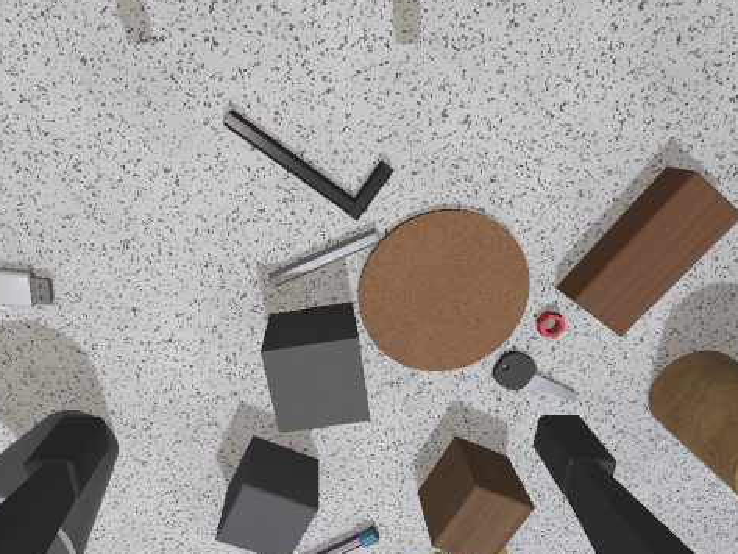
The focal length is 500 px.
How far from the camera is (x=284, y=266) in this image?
25.7 centimetres

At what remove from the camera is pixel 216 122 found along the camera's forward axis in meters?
0.232

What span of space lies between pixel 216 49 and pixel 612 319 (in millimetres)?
229

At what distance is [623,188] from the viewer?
0.262 meters

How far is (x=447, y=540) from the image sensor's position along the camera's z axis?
268 millimetres

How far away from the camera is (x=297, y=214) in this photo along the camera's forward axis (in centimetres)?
24.9

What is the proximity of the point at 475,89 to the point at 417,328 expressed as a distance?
120 mm

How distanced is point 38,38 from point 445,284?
0.719 ft

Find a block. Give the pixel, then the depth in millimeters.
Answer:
[270,500], 251 millimeters

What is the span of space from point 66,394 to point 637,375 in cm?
33.0

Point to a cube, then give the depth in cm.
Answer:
[315, 367], 22.6 cm

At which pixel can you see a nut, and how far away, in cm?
(554, 328), 28.1 cm

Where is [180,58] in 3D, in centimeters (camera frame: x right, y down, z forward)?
(-8.4, -9.7, 22.3)

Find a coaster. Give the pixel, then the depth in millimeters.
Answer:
(443,289), 265 millimeters

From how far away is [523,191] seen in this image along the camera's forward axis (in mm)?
257

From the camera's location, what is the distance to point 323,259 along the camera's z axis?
250mm

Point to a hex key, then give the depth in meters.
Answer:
[309, 172], 0.237 meters

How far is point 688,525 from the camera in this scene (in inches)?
13.41

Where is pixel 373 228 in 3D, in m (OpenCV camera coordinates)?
(0.002, -0.024, 0.251)
